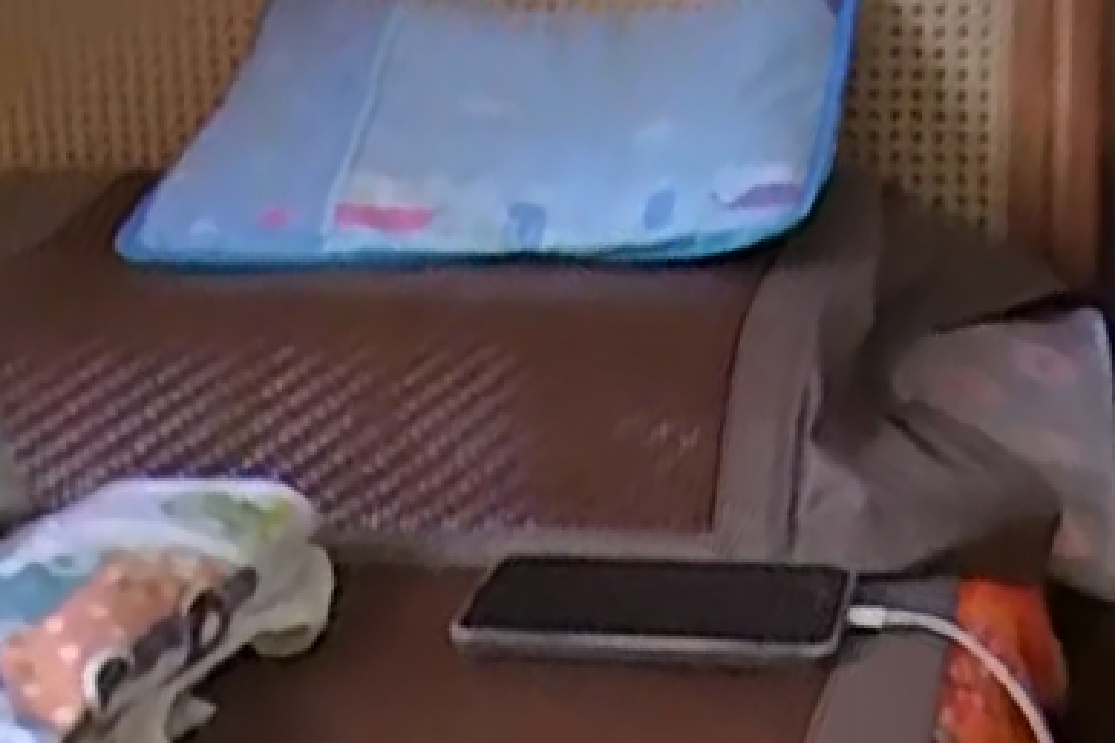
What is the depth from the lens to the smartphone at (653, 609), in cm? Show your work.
Opposite edges: (461, 609), (847, 619)
Physical span parallel to the image plane ≈ 16.4 cm
Span in the image = √((847 − 461)² + (619 − 609)²) = 386 px
Focal length ≈ 1920 px
Distance from the camera = focal length × physical span ÷ span in the image = 1920 × 16.4 ÷ 386 = 81.6 cm
